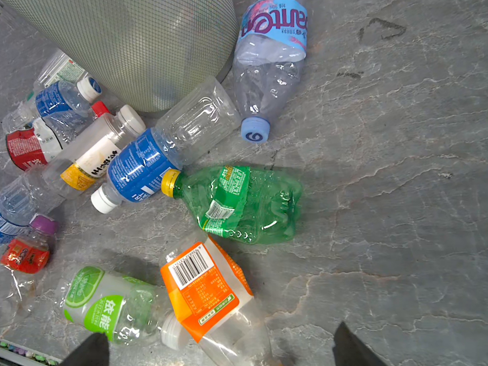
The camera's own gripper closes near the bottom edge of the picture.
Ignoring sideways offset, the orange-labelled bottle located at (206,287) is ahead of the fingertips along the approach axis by 129 mm.
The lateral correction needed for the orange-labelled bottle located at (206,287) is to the left.
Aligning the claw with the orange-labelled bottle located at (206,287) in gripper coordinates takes 11 mm to the left and 100 mm down.
